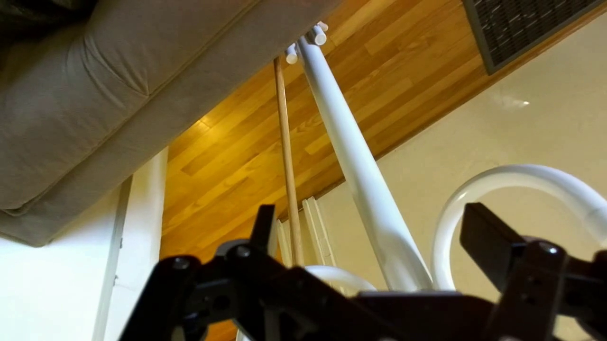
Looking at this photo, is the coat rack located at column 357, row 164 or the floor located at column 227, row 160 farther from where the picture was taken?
floor
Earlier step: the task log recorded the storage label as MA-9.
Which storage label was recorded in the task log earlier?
MA-9
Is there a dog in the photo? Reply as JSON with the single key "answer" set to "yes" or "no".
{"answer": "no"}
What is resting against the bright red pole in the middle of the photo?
The thick pole in the middle is white, not bright red.
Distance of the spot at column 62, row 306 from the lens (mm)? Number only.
530
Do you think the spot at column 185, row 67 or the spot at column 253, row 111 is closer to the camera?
spot at column 185, row 67
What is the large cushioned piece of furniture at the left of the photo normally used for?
It is normally used for sitting or lounging on.
